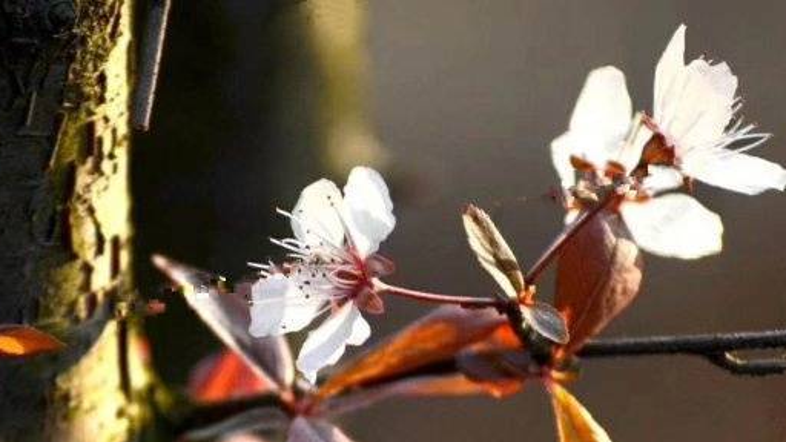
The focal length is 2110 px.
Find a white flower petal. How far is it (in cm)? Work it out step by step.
Location: (693, 97)
Edge pixels: (680, 26), (702, 146)
Size in pixels = √((702 - 680)² + (146 - 26)²) = 122 px
Physical size ≈ 1.3 cm
Depth = focal length × physical size / size in pixels = 2110 × 1.3 / 122 = 22.5 cm
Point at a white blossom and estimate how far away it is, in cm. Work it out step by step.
Location: (665, 151)
Edge pixels: (573, 114), (782, 188)
Size in pixels = √((782 - 573)² + (188 - 114)²) = 222 px
Physical size ≈ 2.4 cm
Depth = focal length × physical size / size in pixels = 2110 × 2.4 / 222 = 22.8 cm
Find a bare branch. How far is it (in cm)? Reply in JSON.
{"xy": [593, 350], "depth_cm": 22.9}
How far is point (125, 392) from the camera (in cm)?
25.3
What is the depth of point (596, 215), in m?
0.227
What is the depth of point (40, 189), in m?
0.231
